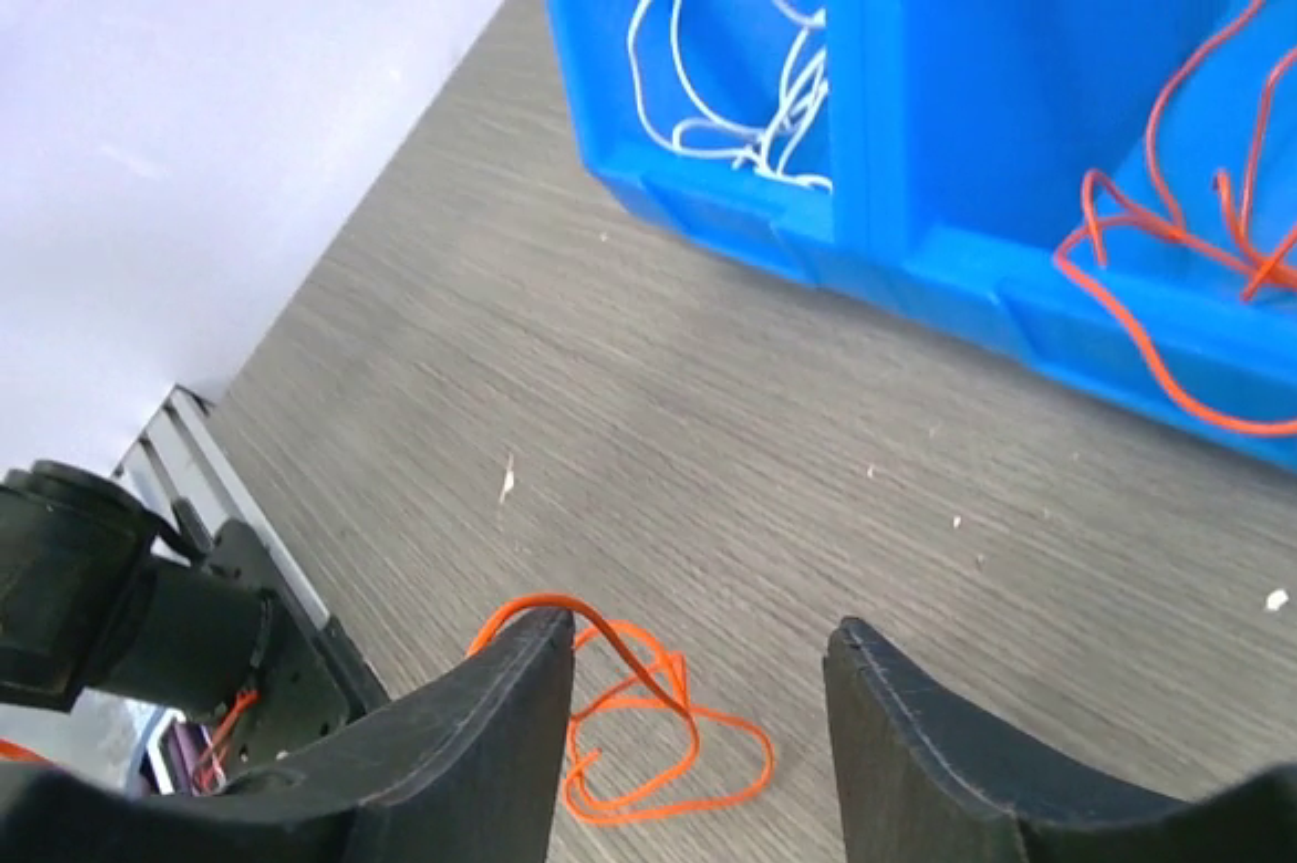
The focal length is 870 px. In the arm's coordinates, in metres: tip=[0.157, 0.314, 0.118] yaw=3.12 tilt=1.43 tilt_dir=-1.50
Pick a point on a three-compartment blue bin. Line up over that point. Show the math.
Three-compartment blue bin: pixel (970, 111)
Spot straight below the gripper: (920, 766)
Error right in the image ≈ 0.059 m
Error up in the image ≈ 0.133 m
Image right, in the arm's axes = (cos(yaw), sin(yaw)) = (cos(3.12), sin(3.12)) = (-1.000, 0.022)
Image up, in the arm's axes = (-sin(yaw), cos(yaw)) = (-0.022, -1.000)
Move = error right * image right + error up * image up = 0.059 * (-1.000, 0.022) + 0.133 * (-0.022, -1.000) = (-0.062, -0.132) m
Goal = tip + move = (0.157, 0.314) + (-0.062, -0.132) = (0.095, 0.182) m
Distance to move = sqrt((-0.062)^2 + (-0.132)^2) = 0.146 m
Lined up already (within 0.02 m)? 0.146 >= 0.02, so no
